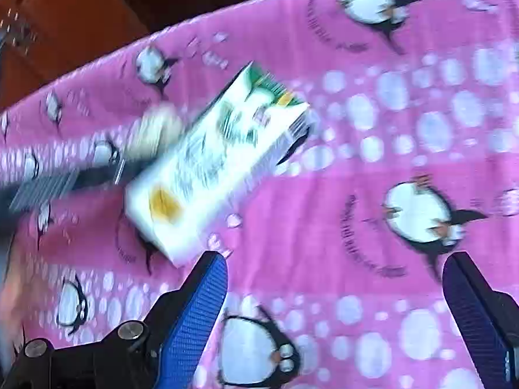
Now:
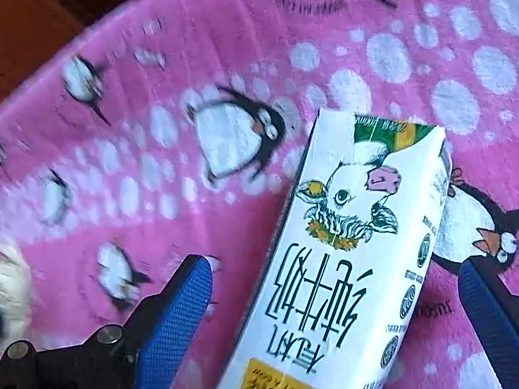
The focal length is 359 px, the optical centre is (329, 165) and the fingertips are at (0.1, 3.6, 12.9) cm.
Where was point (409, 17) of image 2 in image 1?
[412, 63]
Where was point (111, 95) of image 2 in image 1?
[176, 83]
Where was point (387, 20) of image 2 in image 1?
[396, 62]
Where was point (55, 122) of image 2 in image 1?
[120, 96]
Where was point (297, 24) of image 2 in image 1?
[332, 56]
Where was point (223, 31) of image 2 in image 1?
[276, 50]
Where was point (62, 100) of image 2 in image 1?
[130, 79]
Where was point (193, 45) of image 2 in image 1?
[250, 57]
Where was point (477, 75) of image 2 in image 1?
[454, 111]
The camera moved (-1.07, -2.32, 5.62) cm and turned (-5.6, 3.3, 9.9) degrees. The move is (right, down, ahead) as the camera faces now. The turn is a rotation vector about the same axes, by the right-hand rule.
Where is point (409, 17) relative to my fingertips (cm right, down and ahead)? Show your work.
Same point in image 1: (412, 63)
Lens distortion: too large to triangulate
Estimated depth ≈ 15.0 cm
Right of the camera ≈ 3.6 cm
Down from the camera ≈ -6.7 cm
Offset = (right, down, depth) − fingertips = (3.6, -6.7, 15.0) − (0.1, 3.6, 12.9) = (3.5, -10.3, 2.1) cm
Would closing now pinch that exact spot? no
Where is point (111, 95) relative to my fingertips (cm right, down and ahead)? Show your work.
Same point in image 1: (176, 83)
Lens distortion: too large to triangulate
Estimated depth ≈ 20.2 cm
Right of the camera ≈ -14.4 cm
Down from the camera ≈ -4.7 cm
Offset = (right, down, depth) − fingertips = (-14.4, -4.7, 20.2) − (0.1, 3.6, 12.9) = (-14.5, -8.3, 7.3) cm
Would closing now pinch that exact spot? no
